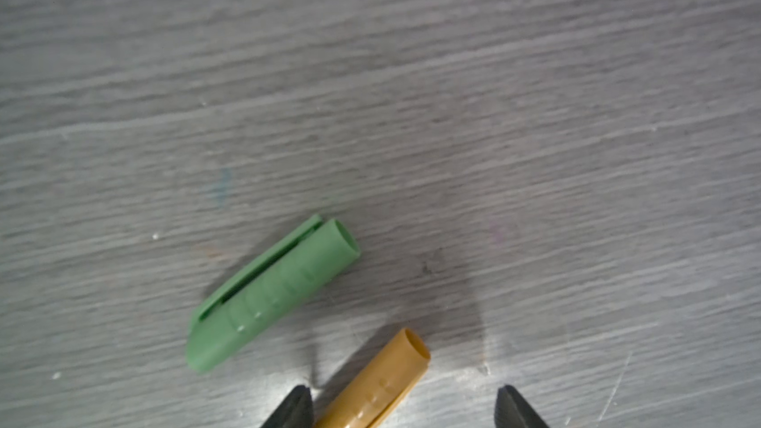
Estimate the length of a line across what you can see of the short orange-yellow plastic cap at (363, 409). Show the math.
Physical size ≈ 1.5 cm
Edges: (343, 390), (379, 425)
Size in the image = √((379 − 343)² + (425 − 390)²) = 50 px
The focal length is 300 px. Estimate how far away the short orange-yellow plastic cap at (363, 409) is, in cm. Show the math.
Distance = focal length × physical size ÷ size in the image = 300 × 1.5 ÷ 50 = 9.0 cm
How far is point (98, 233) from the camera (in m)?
0.089
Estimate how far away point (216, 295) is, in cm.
9.0
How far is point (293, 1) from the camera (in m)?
0.082
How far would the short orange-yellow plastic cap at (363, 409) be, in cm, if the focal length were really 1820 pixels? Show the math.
Distance = focal length × physical size ÷ size in the image = 1820 × 1.5 ÷ 50 = 54.6 cm
